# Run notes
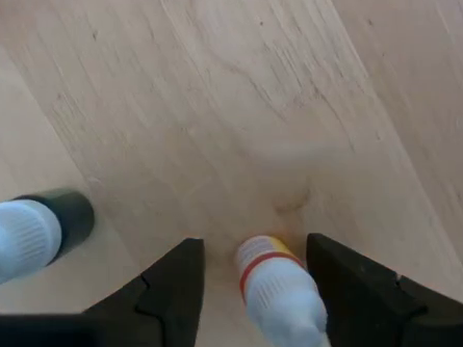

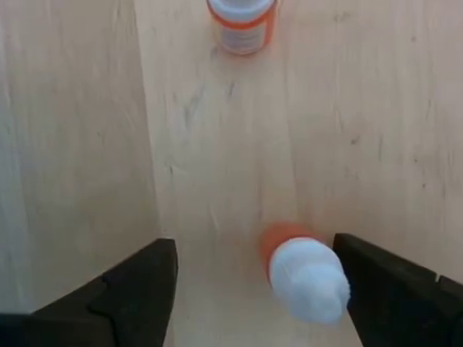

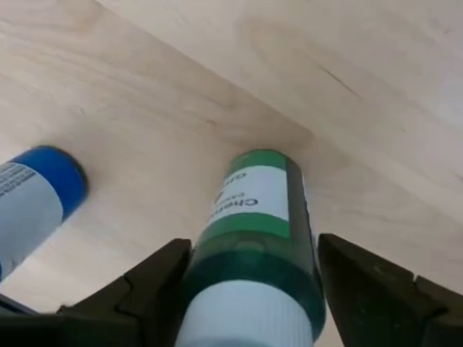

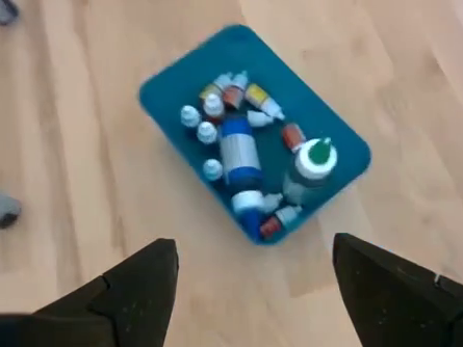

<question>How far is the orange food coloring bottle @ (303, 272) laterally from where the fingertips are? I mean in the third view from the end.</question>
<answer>Right by 0.6 cm</answer>
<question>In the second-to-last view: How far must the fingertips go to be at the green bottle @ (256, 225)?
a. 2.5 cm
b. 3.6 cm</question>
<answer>a</answer>
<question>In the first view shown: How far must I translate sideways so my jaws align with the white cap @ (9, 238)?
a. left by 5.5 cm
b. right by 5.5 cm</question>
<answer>a</answer>
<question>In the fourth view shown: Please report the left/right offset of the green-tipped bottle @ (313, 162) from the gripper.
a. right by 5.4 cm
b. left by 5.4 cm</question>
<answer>a</answer>
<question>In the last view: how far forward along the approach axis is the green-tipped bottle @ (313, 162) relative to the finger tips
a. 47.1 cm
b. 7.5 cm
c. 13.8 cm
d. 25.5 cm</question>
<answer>c</answer>
